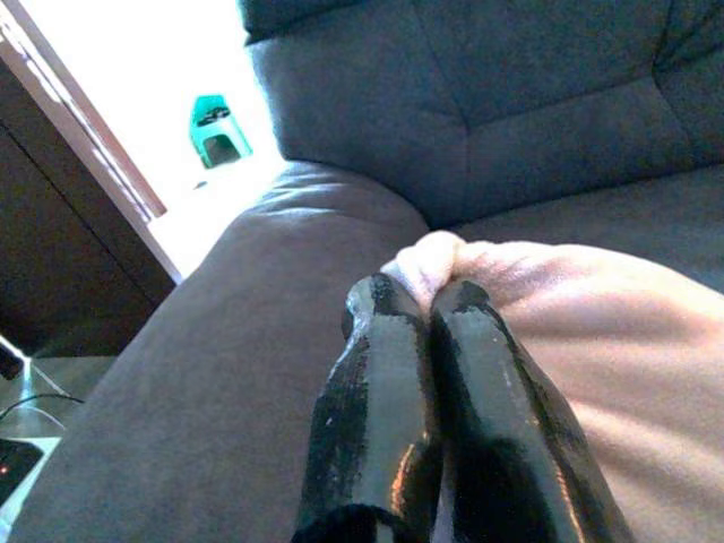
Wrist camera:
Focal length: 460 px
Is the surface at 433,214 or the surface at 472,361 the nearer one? surface at 472,361
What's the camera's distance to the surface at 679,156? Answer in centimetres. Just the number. 59.6
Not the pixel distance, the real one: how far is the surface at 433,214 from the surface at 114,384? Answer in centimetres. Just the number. 47.4
